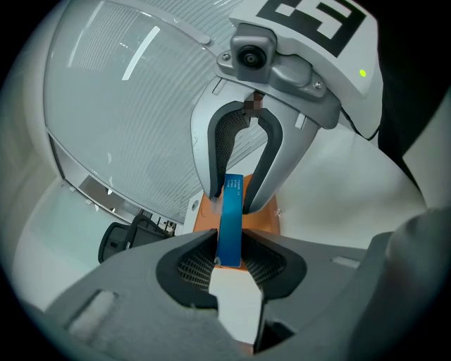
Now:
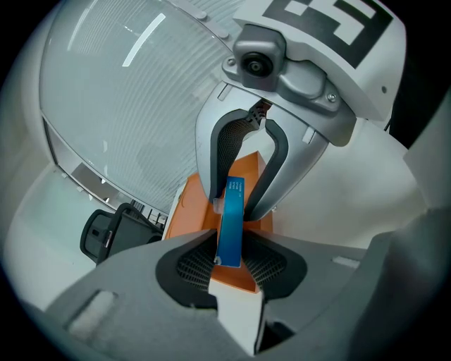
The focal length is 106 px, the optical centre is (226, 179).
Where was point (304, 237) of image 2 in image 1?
[303, 234]
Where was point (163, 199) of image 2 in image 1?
[174, 208]
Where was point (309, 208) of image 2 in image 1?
[305, 212]
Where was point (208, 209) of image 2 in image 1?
hidden
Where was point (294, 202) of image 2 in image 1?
[294, 208]
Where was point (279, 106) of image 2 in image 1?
moved
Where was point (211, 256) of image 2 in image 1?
on the gripper
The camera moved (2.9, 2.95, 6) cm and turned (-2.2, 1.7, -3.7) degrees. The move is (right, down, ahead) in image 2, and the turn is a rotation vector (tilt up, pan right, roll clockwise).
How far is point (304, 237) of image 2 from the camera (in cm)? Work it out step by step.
Match in image 1: (303, 234)
Lens distortion: too large to triangulate
Depth by eye ≈ 13.4 cm
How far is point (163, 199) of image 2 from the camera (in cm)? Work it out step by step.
Match in image 1: (174, 208)
Lens distortion: too large to triangulate
Depth by eye ≈ 76.7 cm
